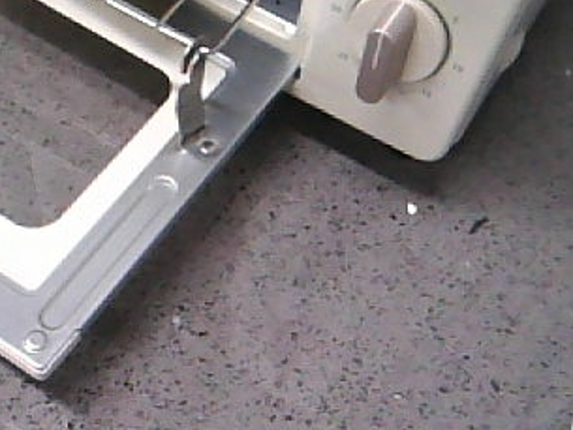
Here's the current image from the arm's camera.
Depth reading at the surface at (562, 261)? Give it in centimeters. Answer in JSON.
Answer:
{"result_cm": 38.1}
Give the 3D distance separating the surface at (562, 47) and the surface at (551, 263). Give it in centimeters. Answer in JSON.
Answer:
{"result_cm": 12.9}
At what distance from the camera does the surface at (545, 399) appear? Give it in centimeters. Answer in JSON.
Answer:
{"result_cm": 34.1}
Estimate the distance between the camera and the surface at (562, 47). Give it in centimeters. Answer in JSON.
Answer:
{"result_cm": 45.8}
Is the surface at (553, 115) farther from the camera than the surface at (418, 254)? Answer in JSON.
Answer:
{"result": true}
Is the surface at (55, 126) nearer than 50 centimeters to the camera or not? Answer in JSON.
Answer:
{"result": true}
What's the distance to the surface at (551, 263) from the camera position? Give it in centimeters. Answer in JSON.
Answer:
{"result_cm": 37.9}
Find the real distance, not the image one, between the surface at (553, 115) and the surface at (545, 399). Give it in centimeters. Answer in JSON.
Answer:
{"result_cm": 14.4}
